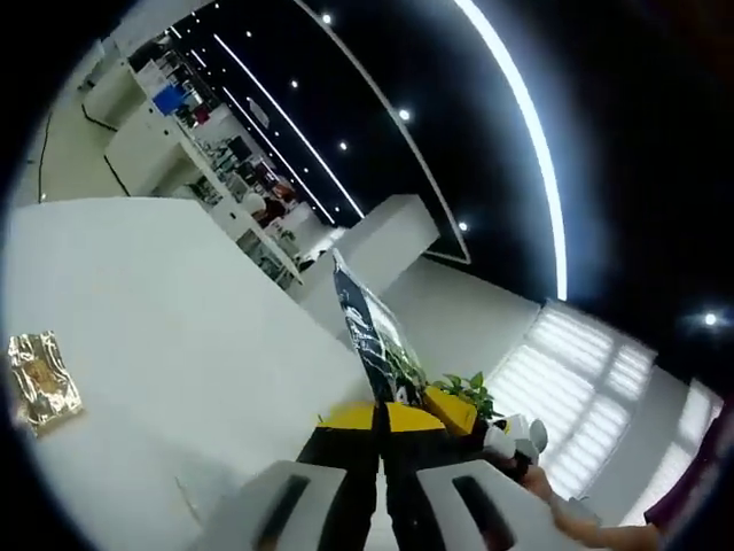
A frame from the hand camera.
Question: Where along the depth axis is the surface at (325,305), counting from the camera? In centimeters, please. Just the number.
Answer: 293

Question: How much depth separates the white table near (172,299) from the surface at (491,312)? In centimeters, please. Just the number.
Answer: 265

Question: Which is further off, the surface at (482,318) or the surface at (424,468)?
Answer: surface at (482,318)

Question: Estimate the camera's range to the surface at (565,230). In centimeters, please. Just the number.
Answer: 160

